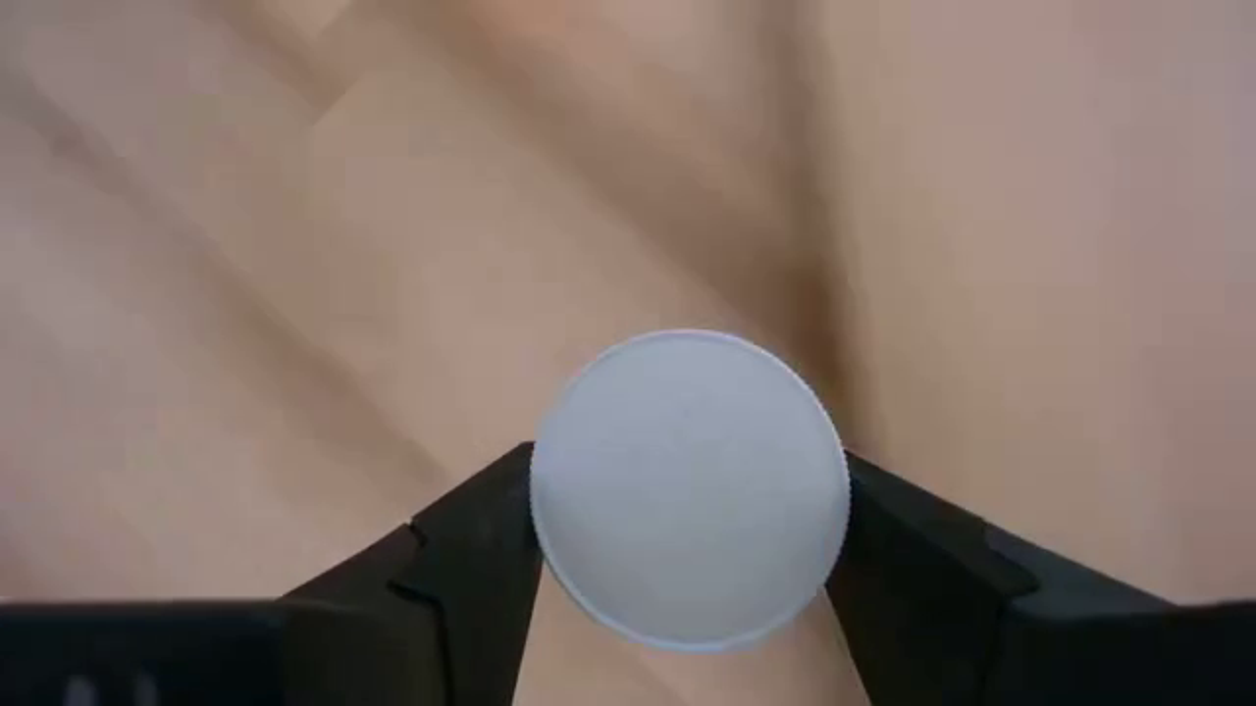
**Question:** Compute the depth of the bottle near (689, 487) in camera coordinates. Answer in a sentence.
**Answer:** The bottle near (689, 487) has a depth from the camera of 0.089 m.

**Question:** Before I do anything, I need to know how wide the bottle near (689, 487) is. Answer in a sentence.
**Answer:** The span of the bottle near (689, 487) from edge to edge is 0.045 m.

